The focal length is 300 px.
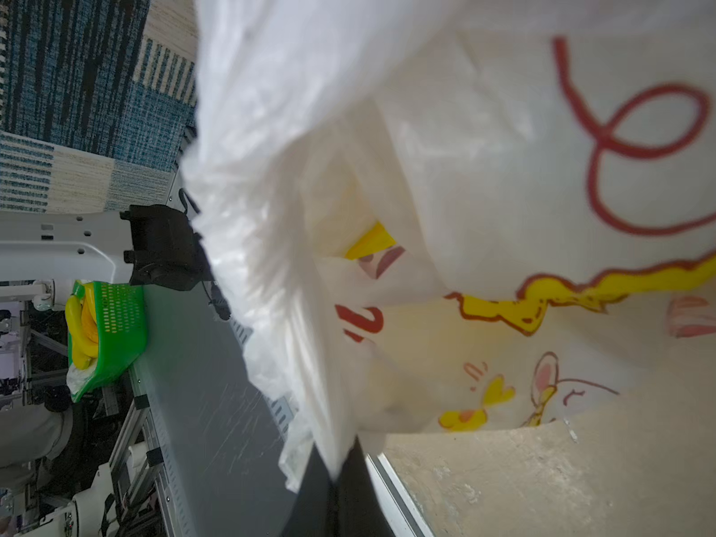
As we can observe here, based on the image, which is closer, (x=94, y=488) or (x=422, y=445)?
(x=422, y=445)

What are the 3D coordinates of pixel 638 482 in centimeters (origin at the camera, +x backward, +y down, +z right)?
(-19.4, 11.9, 16.7)

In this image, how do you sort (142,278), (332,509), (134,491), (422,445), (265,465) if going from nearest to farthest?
(332,509), (422,445), (142,278), (265,465), (134,491)

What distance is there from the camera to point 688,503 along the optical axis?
0.18 metres

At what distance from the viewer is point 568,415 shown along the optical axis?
0.682ft

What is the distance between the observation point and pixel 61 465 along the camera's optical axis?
192.9 cm

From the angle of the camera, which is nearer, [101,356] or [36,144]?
[36,144]

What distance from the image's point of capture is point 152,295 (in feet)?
2.16

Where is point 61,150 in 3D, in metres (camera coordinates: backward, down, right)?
(-0.481, -0.191, -0.513)

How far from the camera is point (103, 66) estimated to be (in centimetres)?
45.1

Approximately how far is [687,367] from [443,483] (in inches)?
7.15

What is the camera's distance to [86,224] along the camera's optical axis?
0.920 feet

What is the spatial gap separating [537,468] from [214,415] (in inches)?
17.86

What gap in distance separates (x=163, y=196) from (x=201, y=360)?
0.36 metres

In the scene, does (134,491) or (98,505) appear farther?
(98,505)

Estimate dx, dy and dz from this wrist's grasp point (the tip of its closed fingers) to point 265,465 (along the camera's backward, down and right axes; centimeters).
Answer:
(-30.1, 19.5, -11.8)

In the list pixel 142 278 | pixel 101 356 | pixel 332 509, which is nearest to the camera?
pixel 332 509

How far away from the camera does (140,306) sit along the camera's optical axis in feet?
2.18

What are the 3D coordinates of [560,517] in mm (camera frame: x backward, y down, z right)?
(-216, 157, 137)

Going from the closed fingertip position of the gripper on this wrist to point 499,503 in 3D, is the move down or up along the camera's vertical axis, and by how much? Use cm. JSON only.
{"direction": "down", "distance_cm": 11.6}

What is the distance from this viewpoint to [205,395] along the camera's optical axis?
0.50m

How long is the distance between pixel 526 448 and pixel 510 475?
25 millimetres

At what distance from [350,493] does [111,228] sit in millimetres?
355

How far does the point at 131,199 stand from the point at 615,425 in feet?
2.58

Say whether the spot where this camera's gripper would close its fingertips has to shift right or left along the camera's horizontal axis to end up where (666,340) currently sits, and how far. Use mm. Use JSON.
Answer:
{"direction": "right", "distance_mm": 180}

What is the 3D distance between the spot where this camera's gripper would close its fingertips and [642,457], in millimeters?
208

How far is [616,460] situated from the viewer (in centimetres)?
20.0
